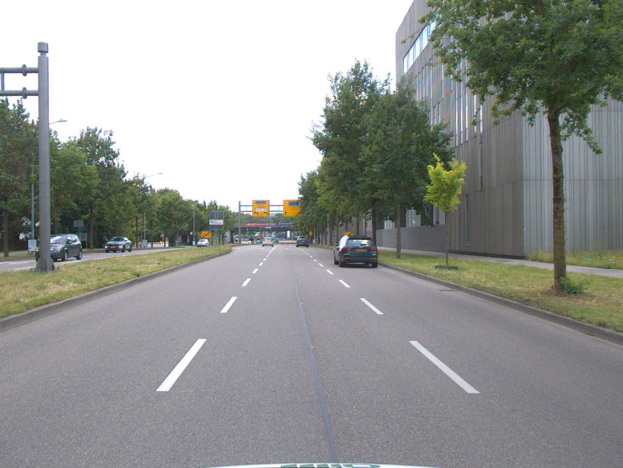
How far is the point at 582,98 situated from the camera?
45.9 feet

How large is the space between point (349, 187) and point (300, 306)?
29172 mm

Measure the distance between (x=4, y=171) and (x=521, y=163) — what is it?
34.7 metres

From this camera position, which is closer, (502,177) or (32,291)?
(32,291)

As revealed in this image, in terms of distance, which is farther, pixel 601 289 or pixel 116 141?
pixel 116 141

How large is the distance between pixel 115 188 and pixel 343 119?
30126 millimetres

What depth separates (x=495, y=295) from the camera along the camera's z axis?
48.0ft

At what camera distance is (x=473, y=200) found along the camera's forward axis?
43.8m

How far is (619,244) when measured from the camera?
34756mm

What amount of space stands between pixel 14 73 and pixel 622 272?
68.2 feet

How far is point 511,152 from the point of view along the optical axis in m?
36.5

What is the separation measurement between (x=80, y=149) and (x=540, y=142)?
37.4m

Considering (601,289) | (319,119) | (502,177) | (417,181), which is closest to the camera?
(601,289)

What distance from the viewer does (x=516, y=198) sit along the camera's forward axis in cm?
3581

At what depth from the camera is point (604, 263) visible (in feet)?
84.8

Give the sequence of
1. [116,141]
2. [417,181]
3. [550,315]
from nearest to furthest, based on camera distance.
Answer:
[550,315] → [417,181] → [116,141]

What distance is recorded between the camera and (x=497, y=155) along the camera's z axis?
38.9 metres

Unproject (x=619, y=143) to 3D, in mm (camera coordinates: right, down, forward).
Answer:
(16897, -4704, 34859)

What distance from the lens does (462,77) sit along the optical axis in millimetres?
15180

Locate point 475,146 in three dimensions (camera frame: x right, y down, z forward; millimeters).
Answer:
(11170, -5697, 43036)

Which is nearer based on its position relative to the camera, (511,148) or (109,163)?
(511,148)

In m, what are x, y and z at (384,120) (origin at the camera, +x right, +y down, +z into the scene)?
(4.06, -6.03, 35.27)

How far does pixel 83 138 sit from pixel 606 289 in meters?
57.3
